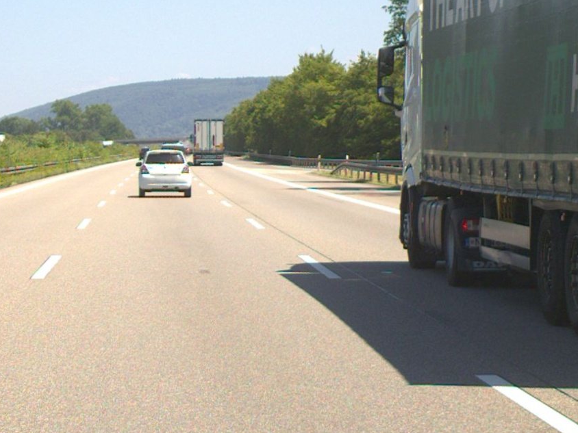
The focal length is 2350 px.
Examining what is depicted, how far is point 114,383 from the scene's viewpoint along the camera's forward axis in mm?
15318

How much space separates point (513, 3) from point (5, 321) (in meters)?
5.95

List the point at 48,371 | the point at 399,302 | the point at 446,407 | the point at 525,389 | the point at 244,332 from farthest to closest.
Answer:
the point at 399,302 → the point at 244,332 → the point at 48,371 → the point at 525,389 → the point at 446,407

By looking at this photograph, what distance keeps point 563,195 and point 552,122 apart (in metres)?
0.85

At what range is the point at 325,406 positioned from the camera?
13957mm

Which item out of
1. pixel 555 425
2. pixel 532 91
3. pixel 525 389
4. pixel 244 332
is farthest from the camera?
pixel 532 91

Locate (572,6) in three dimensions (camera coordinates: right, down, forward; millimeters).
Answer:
(2372, -1747, 19726)

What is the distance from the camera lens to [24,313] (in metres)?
21.7

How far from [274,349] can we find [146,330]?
6.63ft

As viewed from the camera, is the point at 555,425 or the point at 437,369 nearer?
the point at 555,425

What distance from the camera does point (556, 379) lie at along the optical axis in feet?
51.2

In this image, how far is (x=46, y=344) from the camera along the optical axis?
18.2 m

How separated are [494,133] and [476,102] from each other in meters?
1.62

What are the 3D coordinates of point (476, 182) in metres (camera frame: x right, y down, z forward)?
(2.00, -0.36, 25.12)

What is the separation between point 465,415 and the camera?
13.6 meters

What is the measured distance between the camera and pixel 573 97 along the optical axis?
19569 mm

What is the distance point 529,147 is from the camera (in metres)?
21.9

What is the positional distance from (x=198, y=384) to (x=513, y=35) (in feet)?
28.2

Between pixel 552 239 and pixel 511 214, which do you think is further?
pixel 511 214

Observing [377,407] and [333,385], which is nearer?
[377,407]

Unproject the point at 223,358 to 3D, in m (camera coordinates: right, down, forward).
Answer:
(-0.48, 1.03, 17.17)

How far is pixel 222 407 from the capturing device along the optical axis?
13.9 metres

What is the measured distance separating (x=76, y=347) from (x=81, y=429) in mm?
5119
